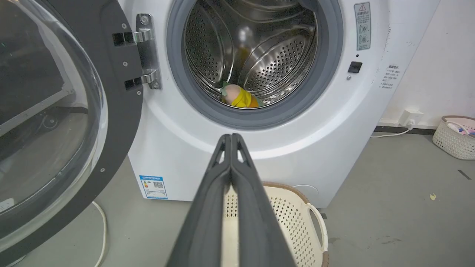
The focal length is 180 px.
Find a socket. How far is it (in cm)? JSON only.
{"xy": [411, 114], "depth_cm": 96.8}
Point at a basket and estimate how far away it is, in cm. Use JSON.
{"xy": [292, 207], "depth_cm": 51.8}
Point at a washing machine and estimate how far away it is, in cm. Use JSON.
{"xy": [117, 66], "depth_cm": 28.8}
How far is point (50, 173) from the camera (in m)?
0.267
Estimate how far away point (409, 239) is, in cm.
54.8
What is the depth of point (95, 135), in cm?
24.4
